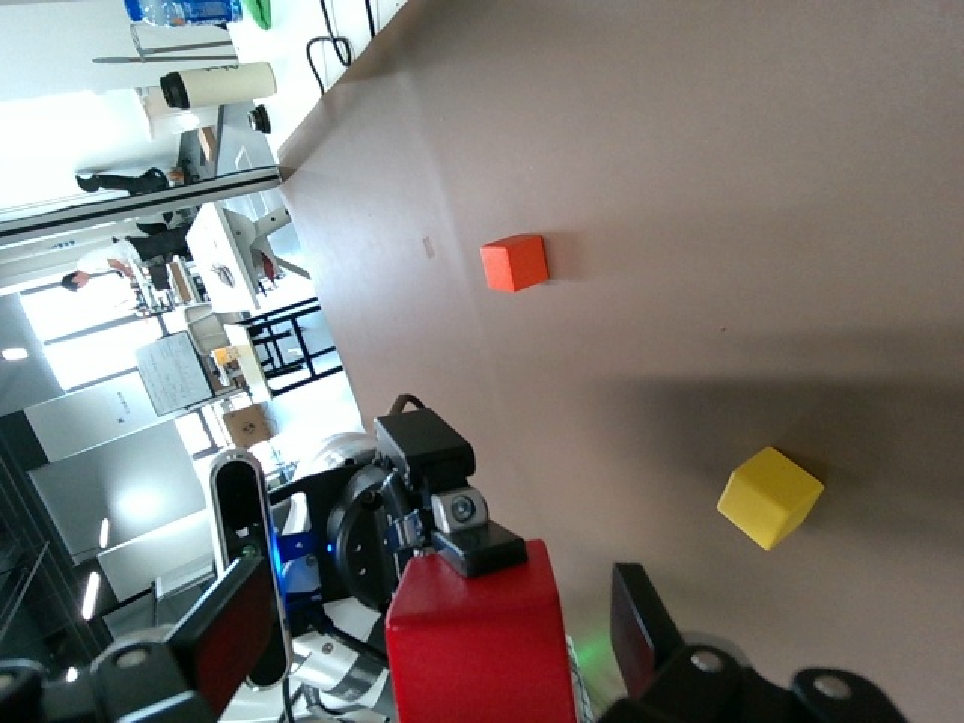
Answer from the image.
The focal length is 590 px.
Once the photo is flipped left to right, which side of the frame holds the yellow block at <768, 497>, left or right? left
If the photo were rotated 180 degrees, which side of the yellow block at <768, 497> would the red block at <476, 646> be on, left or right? right
